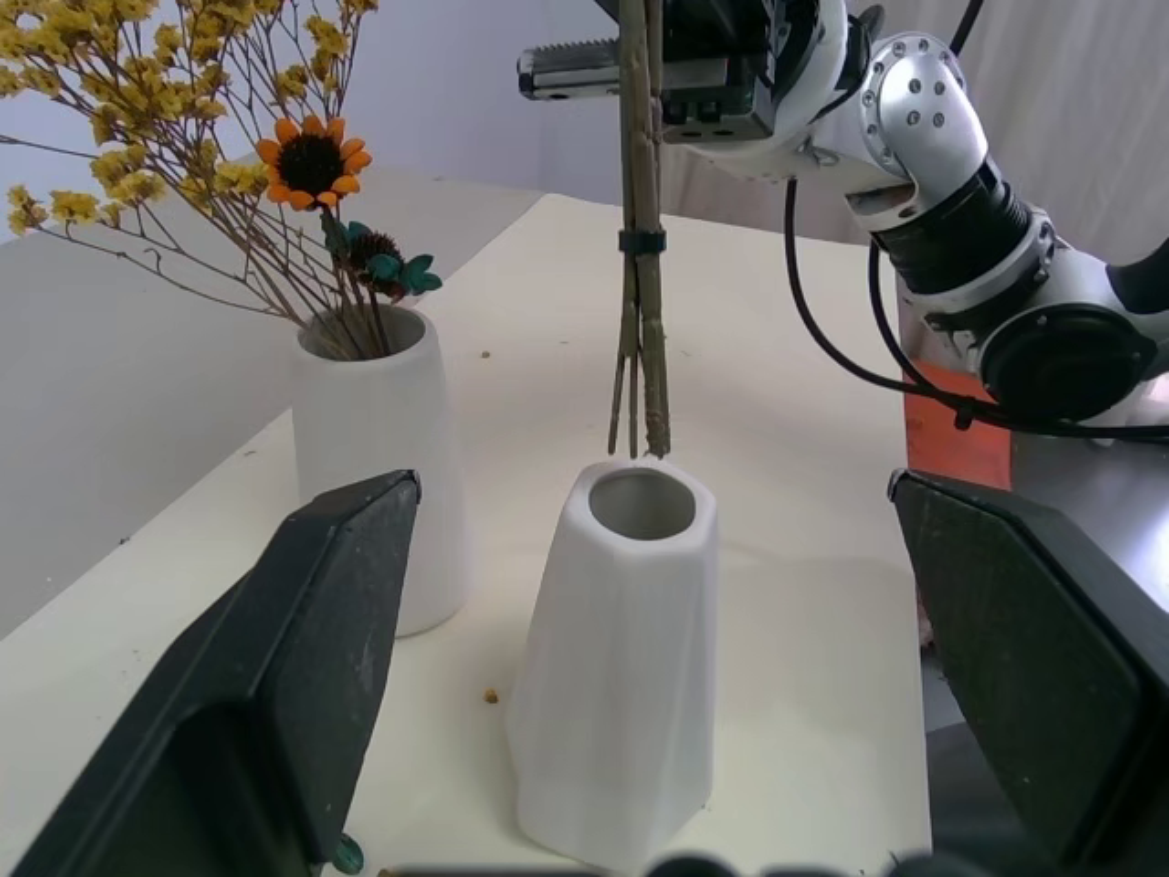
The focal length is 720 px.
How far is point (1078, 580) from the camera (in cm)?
6.8
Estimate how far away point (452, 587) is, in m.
0.309
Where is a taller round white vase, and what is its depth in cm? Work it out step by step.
Pixel: (371, 419)
Edge pixels: (300, 485), (458, 461)
Apparent span = sqrt((458 - 300)^2 + (485 - 461)^2) = 160 px
True span ≈ 5.9 cm
Distance = focal length * true span / apparent span = 720 * 5.9 / 160 = 26.6 cm
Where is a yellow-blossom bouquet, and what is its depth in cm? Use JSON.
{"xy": [156, 83], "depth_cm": 18.2}
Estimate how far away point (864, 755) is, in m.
0.281
